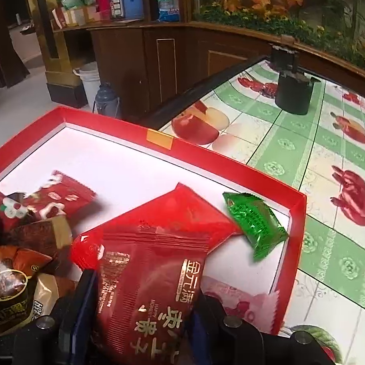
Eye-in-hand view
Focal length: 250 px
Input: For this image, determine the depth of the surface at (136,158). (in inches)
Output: Around 8.7 in.
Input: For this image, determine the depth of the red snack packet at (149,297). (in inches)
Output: Around 3.5 in.
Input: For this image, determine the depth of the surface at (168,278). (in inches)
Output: Around 3.7 in.
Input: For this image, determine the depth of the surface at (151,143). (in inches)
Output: Around 8.6 in.
